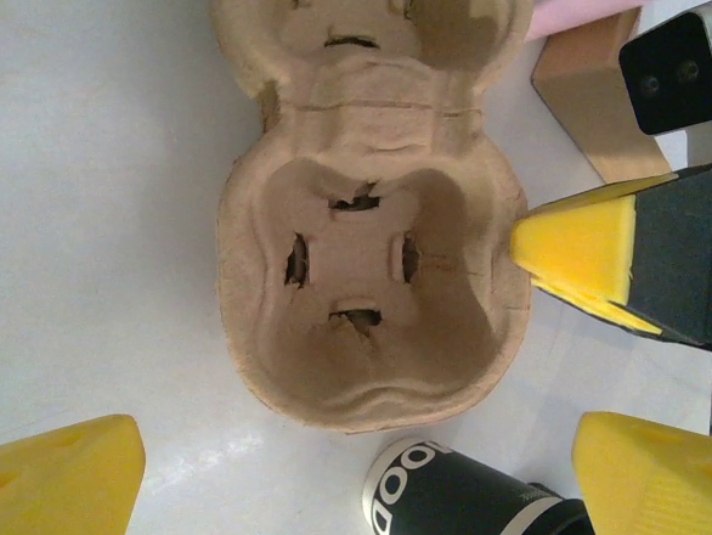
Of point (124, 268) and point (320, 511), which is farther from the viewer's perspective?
point (320, 511)

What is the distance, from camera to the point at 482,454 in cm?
34.3

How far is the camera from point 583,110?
31.9 centimetres

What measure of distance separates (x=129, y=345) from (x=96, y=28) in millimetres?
126

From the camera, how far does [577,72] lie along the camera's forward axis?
295 mm

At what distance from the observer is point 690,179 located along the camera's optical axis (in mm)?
156

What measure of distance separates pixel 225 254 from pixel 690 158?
0.644 feet

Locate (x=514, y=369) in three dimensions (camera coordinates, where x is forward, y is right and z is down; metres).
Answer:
(0.350, 0.116, 0.074)

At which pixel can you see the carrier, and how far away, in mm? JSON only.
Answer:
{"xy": [373, 298], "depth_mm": 206}

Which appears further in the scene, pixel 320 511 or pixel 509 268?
pixel 320 511

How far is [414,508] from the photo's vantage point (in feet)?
0.81

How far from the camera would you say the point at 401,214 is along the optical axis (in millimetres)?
206

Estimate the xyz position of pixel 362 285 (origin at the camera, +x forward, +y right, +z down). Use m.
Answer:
(0.207, 0.003, 0.008)

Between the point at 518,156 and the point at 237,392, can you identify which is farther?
the point at 518,156

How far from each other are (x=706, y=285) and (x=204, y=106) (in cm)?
20.3

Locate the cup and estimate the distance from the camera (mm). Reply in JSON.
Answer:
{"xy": [458, 503], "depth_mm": 232}

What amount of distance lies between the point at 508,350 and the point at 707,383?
1.794 ft

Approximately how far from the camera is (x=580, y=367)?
15.83 inches

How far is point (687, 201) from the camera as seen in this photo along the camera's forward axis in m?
0.16
